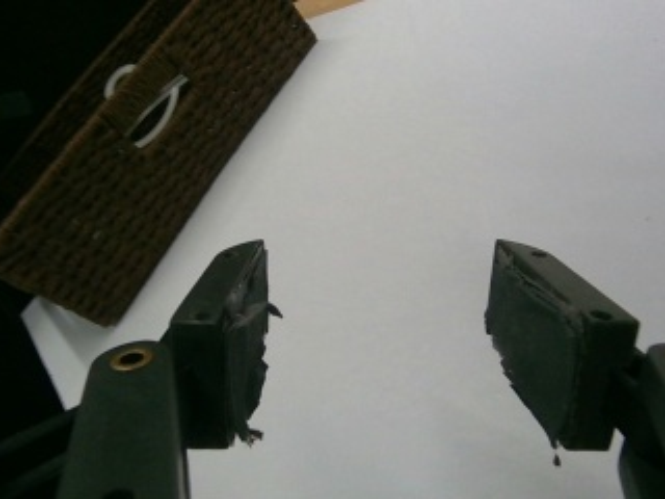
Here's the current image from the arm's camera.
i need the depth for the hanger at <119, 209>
This image doesn't seem to have a hanger in it.
